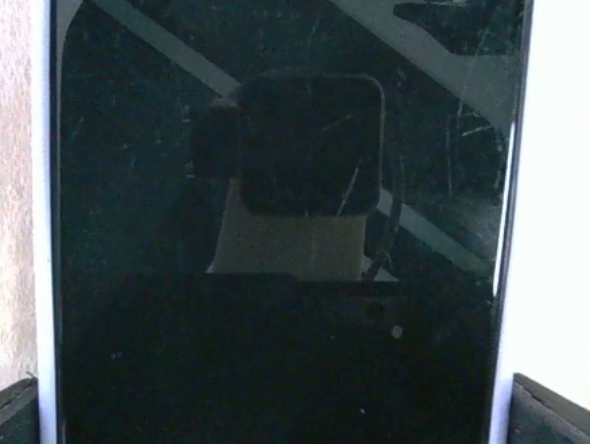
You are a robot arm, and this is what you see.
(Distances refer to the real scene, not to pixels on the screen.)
The distance of point (209, 31) from point (470, 390) is about 6.9 centimeters.
In camera coordinates, point (470, 390) has a depth of 8.6 centimeters.
Point (263, 50) and point (319, 390) are 5.3 centimeters apart.
The camera depth at point (263, 50) is 7.7 centimeters.
The estimated depth of point (319, 390) from the camera is 8.4 centimeters.
Relative to the camera, point (55, 54) sits at a depth of 7.6 centimeters.
The picture puts point (47, 427) at a depth of 8.3 centimeters.
